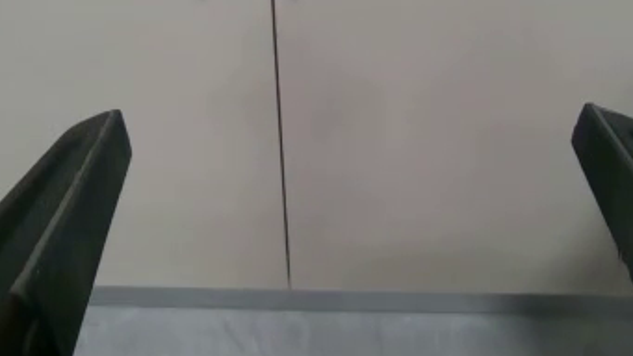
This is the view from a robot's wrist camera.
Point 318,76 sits 22.7 in from the camera.
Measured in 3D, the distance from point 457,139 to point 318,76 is 6.3 in.
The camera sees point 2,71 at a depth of 22.8 in.
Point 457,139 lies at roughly 24.5 in from the camera.
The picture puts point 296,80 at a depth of 22.9 in.
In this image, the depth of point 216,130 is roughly 24.5 in.
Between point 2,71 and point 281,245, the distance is 14.0 in.
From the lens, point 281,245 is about 29.0 in away.
